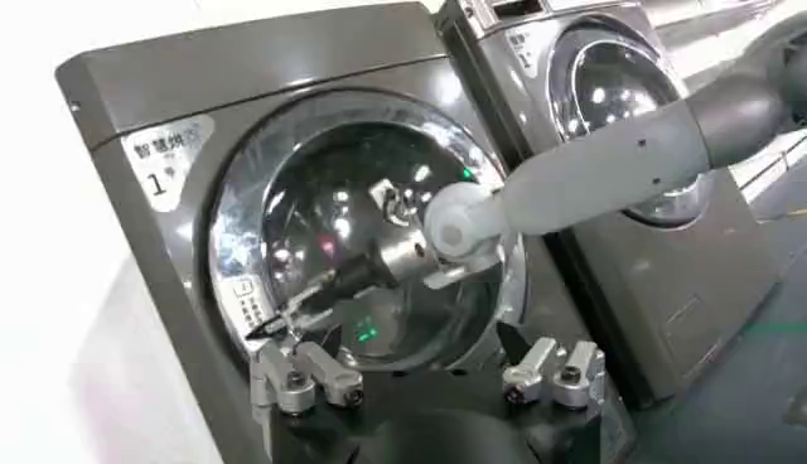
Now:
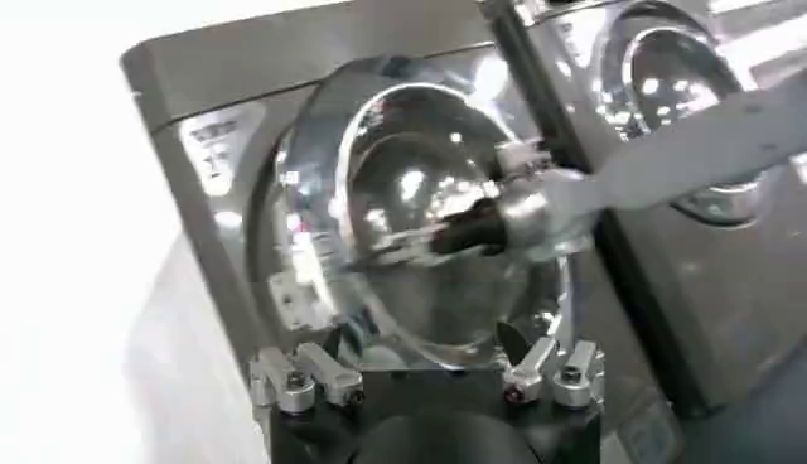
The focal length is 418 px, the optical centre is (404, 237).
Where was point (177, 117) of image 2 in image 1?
[119, 132]
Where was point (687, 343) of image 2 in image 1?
[637, 340]
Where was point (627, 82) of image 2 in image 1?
[575, 92]
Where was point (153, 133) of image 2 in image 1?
[92, 149]
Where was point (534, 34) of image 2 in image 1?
[484, 46]
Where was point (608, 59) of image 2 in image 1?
[556, 70]
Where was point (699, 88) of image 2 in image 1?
[641, 98]
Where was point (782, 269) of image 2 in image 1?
[719, 265]
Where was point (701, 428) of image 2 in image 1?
[650, 419]
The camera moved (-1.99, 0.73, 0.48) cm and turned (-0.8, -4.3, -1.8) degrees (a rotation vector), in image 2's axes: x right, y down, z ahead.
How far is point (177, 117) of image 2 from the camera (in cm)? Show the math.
Match in image 1: (119, 132)
Lens distortion: small
Without the rotation = (119, 132) rotated by (0.8, 4.3, 1.8) degrees = (165, 123)
Disparity in x = 165 - 177 = -12 px
Pixels from centre = 165 - 404 = -239 px
Depth = (focal length * move right - pixels from centre * move ahead) / disparity = (418 * (-1.99) - (-239) * 0.48) / (-12) = (-831.82 - (-114.72)) / (-12) = -717.1 / (-12) = 59.8 cm
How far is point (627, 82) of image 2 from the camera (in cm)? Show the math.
Match in image 1: (575, 92)
Lens distortion: small
Without the rotation = (575, 92) rotated by (0.8, 4.3, 1.8) degrees = (619, 86)
Disparity in x = 619 - 627 = -8 px, too small to triangulate
Estimated depth ~ 95.5 cm
